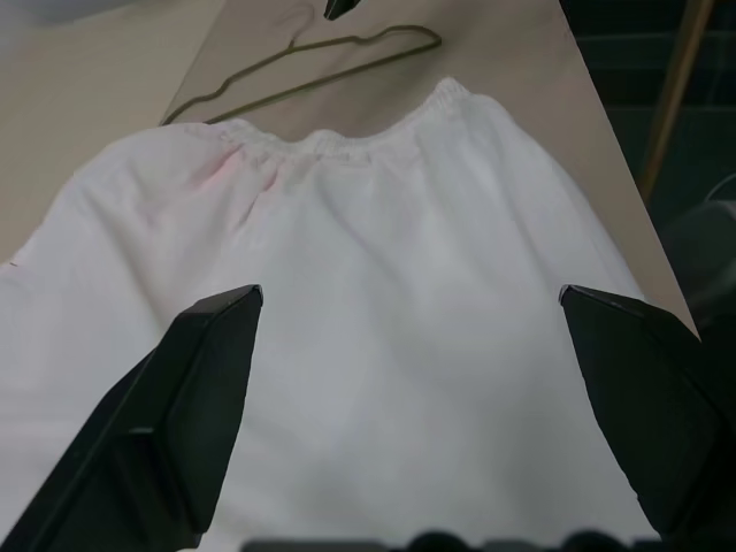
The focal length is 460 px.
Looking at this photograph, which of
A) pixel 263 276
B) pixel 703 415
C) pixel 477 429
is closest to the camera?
pixel 703 415

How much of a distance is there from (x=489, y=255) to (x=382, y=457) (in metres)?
0.117

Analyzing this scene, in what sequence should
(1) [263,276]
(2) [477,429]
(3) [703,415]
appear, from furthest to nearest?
(1) [263,276] > (2) [477,429] > (3) [703,415]

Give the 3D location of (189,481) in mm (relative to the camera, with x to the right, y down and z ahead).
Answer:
(-26, 30, 67)

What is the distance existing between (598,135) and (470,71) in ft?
0.416

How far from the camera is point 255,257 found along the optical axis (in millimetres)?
275

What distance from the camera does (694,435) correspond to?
6.3cm

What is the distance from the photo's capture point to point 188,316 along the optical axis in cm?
7.9

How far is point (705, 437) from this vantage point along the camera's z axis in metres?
0.061

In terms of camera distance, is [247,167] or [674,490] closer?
[674,490]

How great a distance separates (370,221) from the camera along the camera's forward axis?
0.906 feet

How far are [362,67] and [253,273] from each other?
24.9cm

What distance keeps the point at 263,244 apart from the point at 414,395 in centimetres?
13.4

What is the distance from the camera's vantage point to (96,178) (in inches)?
12.88

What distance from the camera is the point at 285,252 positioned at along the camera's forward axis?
0.886ft

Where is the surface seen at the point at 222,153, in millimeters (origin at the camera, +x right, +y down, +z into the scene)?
(-112, -97, 350)

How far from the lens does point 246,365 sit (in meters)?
0.093

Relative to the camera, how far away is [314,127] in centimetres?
38.2

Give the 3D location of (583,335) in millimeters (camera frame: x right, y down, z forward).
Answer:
(46, 12, 96)

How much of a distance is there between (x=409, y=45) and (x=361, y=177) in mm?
194

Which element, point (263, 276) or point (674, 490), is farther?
point (263, 276)

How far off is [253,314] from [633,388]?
0.247 feet
